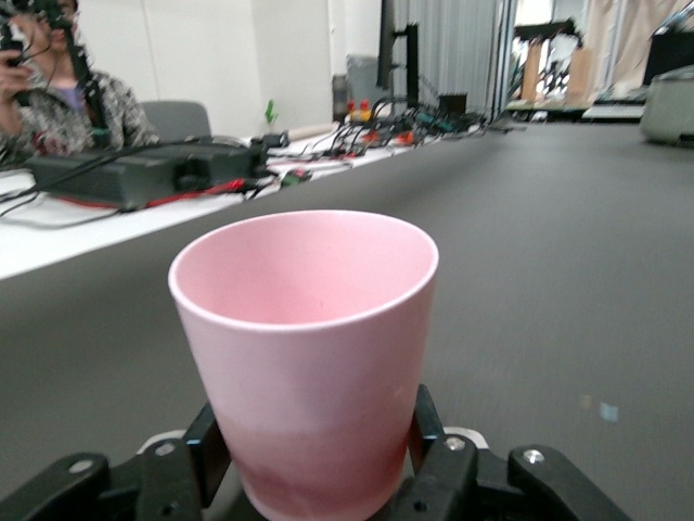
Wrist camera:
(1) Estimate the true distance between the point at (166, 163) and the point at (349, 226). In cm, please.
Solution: ~52.6 centimeters
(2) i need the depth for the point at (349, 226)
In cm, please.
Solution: Depth: 14.5 centimeters.
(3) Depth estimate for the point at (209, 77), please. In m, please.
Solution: It's about 2.484 meters away.
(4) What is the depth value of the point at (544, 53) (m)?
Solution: I'd estimate 2.827 meters.
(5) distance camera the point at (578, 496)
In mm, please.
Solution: 92 millimeters.
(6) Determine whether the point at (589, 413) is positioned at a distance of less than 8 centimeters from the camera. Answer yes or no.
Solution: No.
